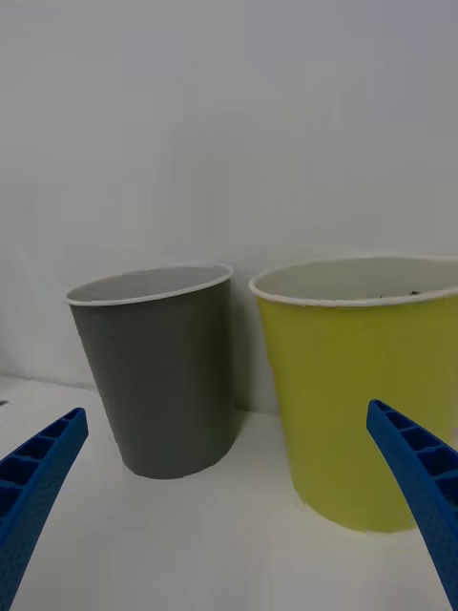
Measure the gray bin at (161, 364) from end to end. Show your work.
True span ≈ 28.0 cm
Opposite edges: (147, 271), (181, 476)
Apparent span = √((181 - 147)² + (476 - 271)²) = 208 px
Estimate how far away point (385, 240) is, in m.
0.420
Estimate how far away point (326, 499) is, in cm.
35.5
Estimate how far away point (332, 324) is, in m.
0.279
